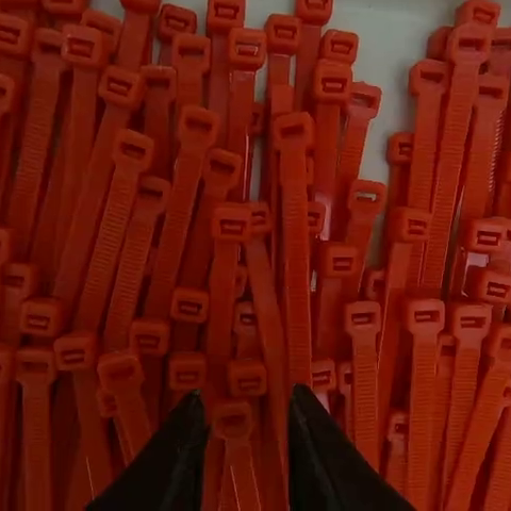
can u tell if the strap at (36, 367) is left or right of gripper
left
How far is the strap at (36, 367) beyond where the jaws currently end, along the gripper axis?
about 0.3 in
